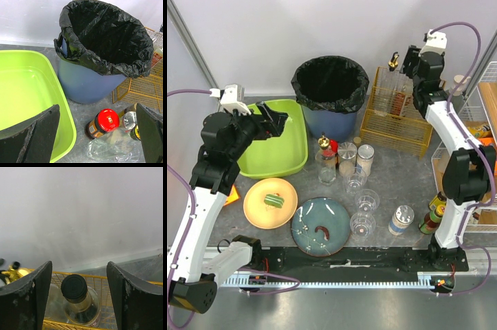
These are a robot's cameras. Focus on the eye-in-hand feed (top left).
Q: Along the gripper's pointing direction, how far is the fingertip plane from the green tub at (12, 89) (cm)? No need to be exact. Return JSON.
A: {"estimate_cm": 22}
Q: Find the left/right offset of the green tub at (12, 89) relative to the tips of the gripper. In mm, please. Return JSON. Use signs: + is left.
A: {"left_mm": 282}
